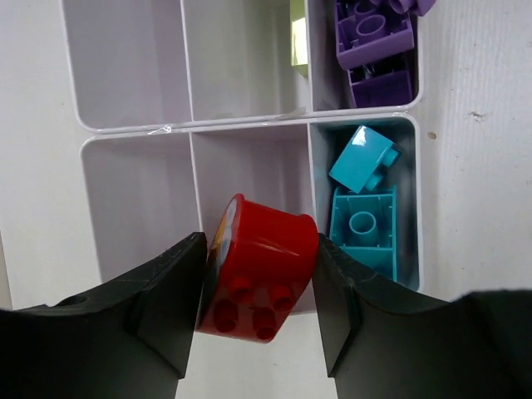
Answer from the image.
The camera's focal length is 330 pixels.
Guess how far the red lego is from the lens. In metres, please. Round it. Answer in a sentence.
Looking through the camera, the red lego is about 0.12 m away.

